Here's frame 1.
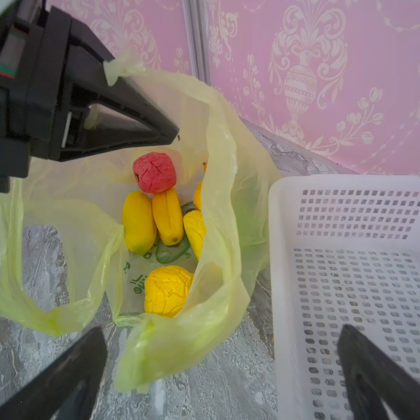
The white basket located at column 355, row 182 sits 30.7 cm from the gripper's fingertips.
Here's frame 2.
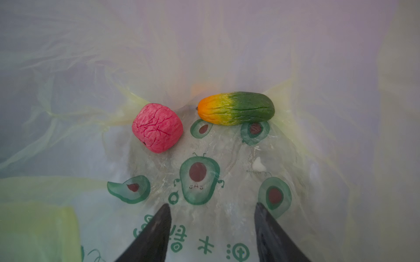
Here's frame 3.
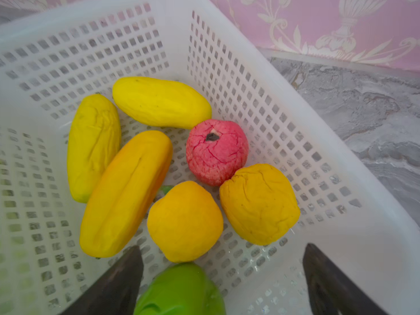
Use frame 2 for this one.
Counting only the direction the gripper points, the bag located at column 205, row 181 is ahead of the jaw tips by 9.6 cm.
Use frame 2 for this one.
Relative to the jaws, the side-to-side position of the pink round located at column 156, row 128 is 7.3 cm left.
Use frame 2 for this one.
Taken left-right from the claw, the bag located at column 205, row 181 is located 0.7 cm left.
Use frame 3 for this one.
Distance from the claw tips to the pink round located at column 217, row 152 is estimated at 9.9 cm.
